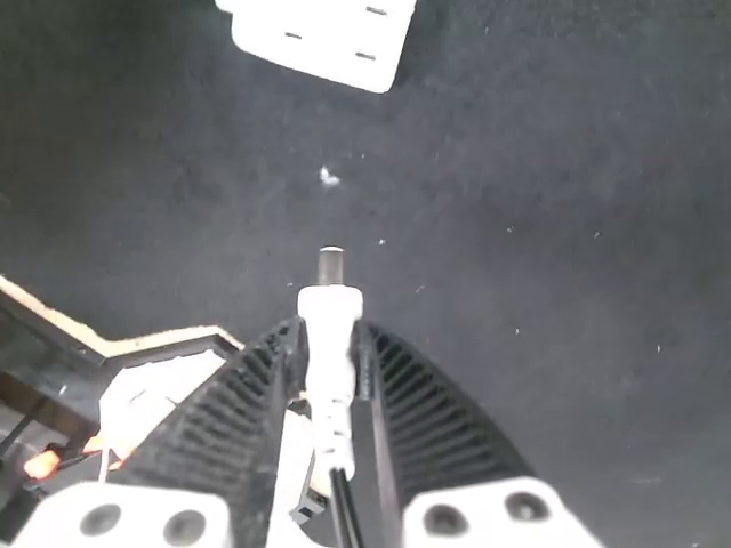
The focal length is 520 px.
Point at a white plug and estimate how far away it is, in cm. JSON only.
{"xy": [329, 299], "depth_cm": 13.0}
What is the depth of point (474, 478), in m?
0.08
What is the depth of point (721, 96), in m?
0.16
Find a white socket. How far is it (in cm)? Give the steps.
Location: (321, 34)
Edge pixels: (237, 46), (402, 46)
Size in the image = 402 - 237 = 165 px
Physical size ≈ 5.2 cm
Depth = focal length * physical size / size in the image = 520 * 5.2 / 165 = 16.4 cm
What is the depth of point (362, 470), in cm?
26.0
